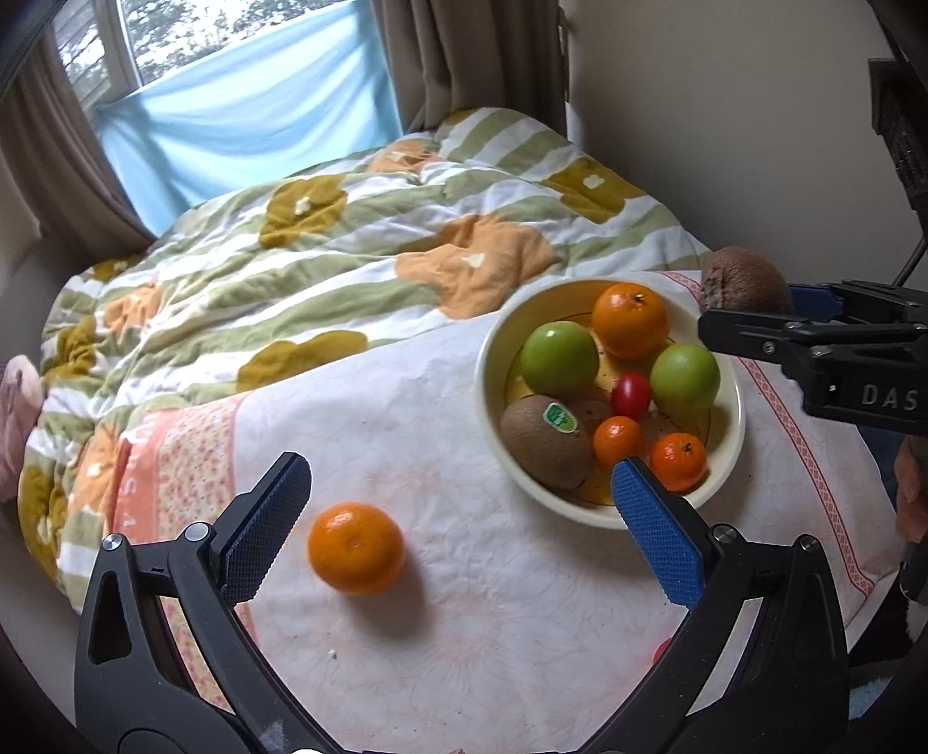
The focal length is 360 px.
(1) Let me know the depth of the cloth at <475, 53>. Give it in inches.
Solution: 30.8
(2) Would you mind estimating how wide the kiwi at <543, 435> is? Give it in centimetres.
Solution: 4.2
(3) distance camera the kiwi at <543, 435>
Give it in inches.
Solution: 7.5
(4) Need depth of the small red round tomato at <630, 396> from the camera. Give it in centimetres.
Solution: 21.6
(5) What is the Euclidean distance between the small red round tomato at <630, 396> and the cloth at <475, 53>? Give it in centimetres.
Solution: 108.4
